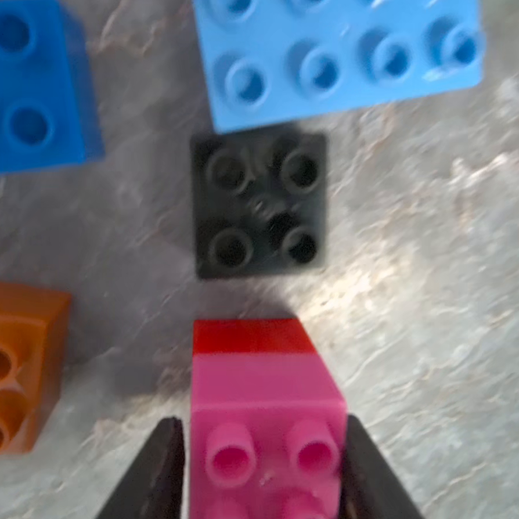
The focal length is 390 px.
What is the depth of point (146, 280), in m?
0.109
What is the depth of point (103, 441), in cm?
11.6
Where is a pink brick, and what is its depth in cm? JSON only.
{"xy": [266, 453], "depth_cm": 7.9}
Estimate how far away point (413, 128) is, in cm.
11.3
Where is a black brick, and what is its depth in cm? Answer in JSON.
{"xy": [261, 206], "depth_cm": 9.0}
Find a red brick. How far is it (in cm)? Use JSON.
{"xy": [248, 338], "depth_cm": 10.5}
